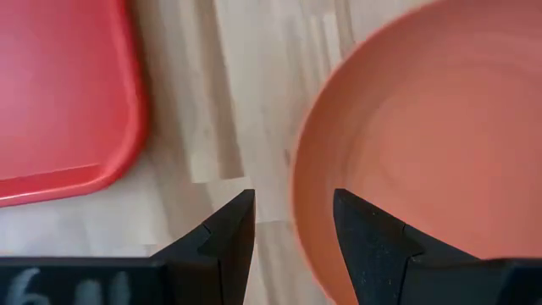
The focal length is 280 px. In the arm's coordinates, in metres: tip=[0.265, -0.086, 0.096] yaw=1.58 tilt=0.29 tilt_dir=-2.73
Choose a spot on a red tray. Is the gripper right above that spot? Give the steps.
Red tray: at (72, 110)
Going straight down, the gripper lands at: (302, 172)
Error right in the image ~ -0.193 m
Error up in the image ~ 0.048 m
Image right, in the arm's axes = (cos(yaw), sin(yaw)) = (cos(1.58), sin(1.58)) = (-0.009, 1.000)
Image up, in the arm's axes = (-sin(yaw), cos(yaw)) = (-1.000, -0.009)
Move = error right * image right + error up * image up = -0.193 * (-0.009, 1.000) + 0.048 * (-1.000, -0.009) = (-0.046, -0.193) m
Target = tip + move = (0.265, -0.086) + (-0.046, -0.193) = (0.219, -0.279) m
Distance to move = sqrt((-0.046)**2 + (-0.193)**2) = 0.198 m
Lined up (within 0.02 m)? 0.198 >= 0.02, so no
